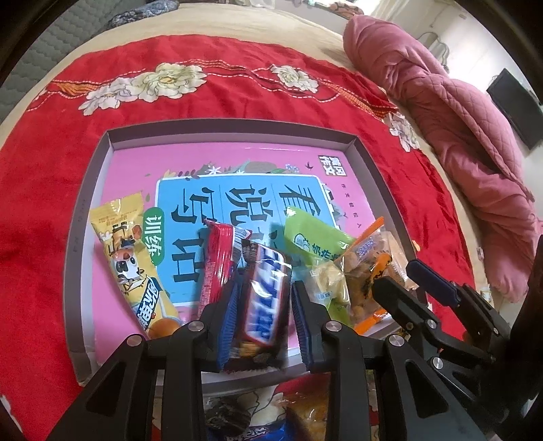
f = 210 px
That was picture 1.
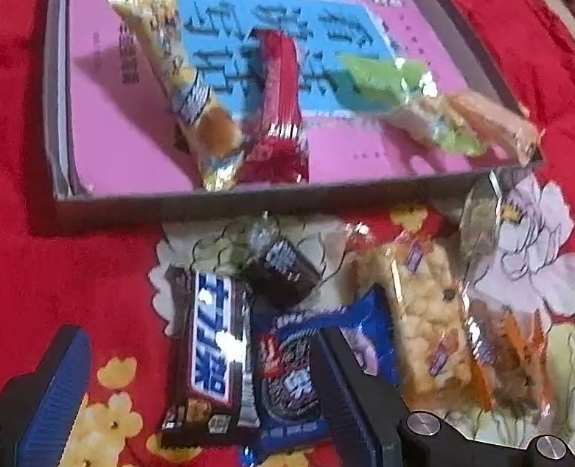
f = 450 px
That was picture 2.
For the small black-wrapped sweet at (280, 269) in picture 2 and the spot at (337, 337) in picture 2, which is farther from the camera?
the small black-wrapped sweet at (280, 269) in picture 2
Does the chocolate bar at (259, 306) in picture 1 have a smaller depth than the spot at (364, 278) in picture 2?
yep
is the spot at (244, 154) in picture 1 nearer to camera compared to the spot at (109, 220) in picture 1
nope
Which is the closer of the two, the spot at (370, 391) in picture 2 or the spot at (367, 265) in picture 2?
the spot at (370, 391) in picture 2
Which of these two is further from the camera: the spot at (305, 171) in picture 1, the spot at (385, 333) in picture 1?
the spot at (305, 171) in picture 1
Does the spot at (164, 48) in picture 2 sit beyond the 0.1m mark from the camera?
yep
